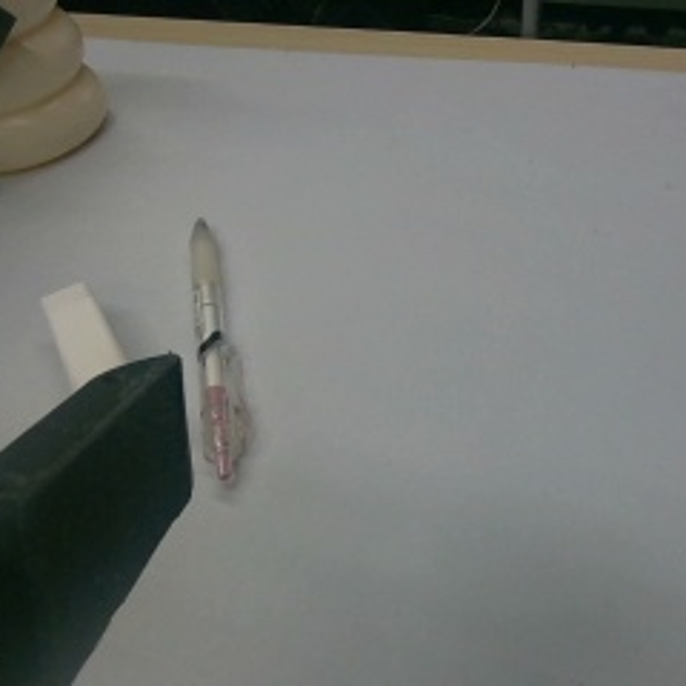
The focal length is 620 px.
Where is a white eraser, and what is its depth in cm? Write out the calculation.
Position in the image: (90, 350)
Edges: (57, 343), (104, 323)
Span in the image = √((104 - 57)² + (343 - 323)²) = 51 px
Real span ≈ 1.8 cm
Depth = focal length · real span / span in the image = 620 · 1.8 / 51 = 21.9 cm
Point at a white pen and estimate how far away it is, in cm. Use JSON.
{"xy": [224, 415], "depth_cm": 21.3}
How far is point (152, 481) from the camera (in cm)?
8.1
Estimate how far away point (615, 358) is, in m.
0.224
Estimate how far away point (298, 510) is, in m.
0.192
